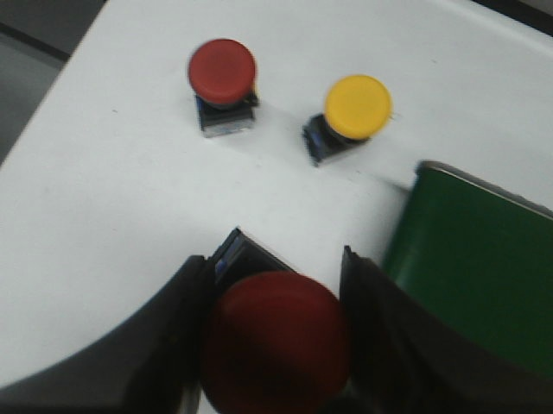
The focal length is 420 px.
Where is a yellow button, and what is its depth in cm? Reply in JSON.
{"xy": [358, 105], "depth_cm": 23.5}
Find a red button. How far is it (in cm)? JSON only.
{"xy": [221, 66], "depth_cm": 23.3}
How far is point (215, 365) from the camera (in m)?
0.10
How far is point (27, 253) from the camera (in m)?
0.28
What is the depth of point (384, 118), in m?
0.23
